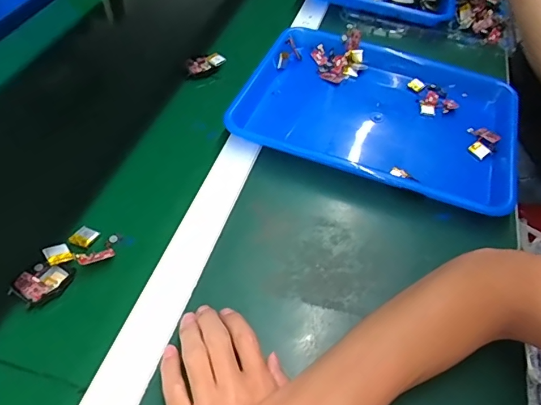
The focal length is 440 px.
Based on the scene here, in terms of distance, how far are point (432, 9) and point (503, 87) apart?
19.6 cm

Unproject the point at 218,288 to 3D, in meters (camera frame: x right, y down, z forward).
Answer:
(-0.046, 0.078, 0.400)

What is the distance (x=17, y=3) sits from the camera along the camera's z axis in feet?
2.158

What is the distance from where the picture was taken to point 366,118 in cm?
54.8

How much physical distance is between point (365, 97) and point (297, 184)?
18.5 cm

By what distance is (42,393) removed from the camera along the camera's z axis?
0.347m

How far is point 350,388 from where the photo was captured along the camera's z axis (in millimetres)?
280

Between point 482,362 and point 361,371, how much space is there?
0.120 metres

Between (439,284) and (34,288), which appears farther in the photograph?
(34,288)

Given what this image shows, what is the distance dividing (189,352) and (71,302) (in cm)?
12.8

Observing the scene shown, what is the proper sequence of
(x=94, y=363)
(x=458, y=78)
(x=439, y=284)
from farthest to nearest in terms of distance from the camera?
(x=458, y=78)
(x=94, y=363)
(x=439, y=284)

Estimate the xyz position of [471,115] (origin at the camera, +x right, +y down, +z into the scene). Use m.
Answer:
(0.267, -0.116, 0.569)

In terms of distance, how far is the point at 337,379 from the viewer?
0.284 metres

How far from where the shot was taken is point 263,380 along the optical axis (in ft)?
1.042

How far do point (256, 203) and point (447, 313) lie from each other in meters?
0.223

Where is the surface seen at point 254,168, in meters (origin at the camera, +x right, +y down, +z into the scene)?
(-0.017, -0.038, 0.489)

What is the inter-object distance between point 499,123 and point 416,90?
0.382 feet

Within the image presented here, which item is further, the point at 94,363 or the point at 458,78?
the point at 458,78

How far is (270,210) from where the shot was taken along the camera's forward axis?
1.497 ft

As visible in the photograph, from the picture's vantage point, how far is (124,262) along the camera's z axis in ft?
1.354

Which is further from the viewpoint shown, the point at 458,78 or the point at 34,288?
the point at 458,78

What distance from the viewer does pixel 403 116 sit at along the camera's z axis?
555 mm

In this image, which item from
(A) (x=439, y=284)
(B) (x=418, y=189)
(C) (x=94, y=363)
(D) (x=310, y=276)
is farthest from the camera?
(B) (x=418, y=189)
